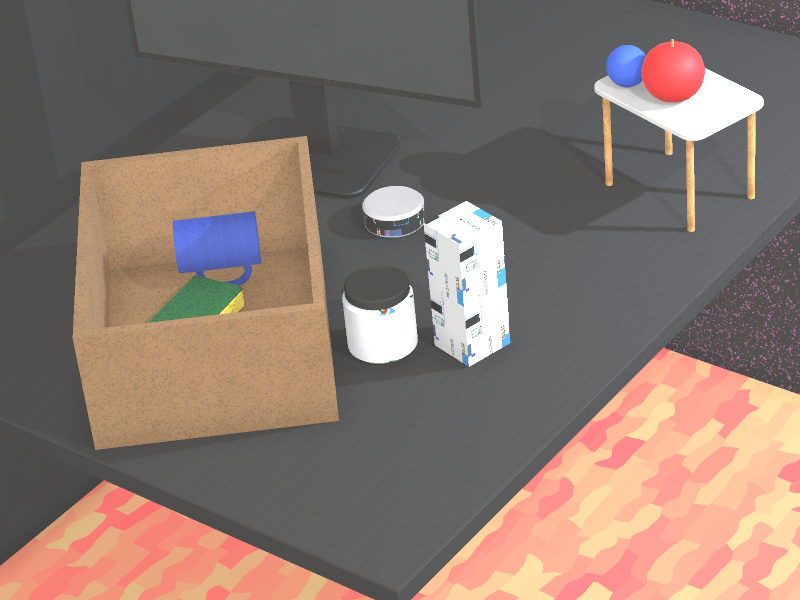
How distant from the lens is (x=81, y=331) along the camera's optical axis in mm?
2776

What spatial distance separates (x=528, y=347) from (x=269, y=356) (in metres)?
0.355

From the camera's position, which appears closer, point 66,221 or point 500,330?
point 500,330

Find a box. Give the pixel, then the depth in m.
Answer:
(467, 283), 2.871 m

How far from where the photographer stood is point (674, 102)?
310.3cm

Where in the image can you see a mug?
(217, 244)

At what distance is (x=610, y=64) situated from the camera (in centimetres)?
313.5

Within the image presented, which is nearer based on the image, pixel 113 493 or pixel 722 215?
pixel 722 215

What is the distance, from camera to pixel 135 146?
3715 mm

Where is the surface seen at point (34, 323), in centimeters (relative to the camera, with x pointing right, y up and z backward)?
(-48.4, -3.1, -309.7)

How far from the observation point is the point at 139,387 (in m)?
2.817

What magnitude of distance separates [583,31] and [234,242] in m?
0.831

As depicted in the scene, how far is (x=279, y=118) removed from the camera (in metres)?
3.461

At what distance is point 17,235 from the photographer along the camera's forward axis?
3549mm

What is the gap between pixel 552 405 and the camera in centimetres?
286.1

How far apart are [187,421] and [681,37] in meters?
1.142

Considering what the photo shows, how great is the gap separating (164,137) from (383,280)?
3.071 feet

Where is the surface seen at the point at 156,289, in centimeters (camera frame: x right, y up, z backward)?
(-32.6, 1.4, -313.3)
